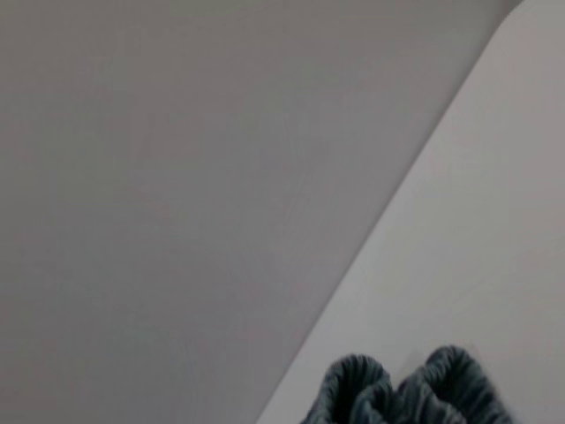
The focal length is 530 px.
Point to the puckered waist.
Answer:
(416, 394)

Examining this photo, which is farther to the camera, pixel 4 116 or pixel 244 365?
pixel 244 365

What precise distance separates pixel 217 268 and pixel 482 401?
20.5cm

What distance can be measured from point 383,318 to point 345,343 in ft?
0.142

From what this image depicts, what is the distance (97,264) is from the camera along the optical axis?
355mm

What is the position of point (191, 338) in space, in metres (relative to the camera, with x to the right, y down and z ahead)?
(-0.072, 0.093, 0.397)

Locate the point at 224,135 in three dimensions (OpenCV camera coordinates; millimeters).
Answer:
(-42, -51, 352)

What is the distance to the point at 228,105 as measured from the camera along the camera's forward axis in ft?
1.135

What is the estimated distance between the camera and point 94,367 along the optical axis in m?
0.381

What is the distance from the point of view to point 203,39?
32.7cm

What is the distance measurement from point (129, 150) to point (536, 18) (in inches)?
10.79

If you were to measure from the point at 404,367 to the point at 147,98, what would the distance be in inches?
8.67

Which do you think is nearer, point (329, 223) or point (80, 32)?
point (80, 32)

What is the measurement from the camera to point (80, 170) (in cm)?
33.1

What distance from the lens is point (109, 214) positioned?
0.346 meters

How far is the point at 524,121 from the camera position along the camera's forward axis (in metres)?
0.310

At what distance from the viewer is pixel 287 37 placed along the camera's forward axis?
1.127 feet
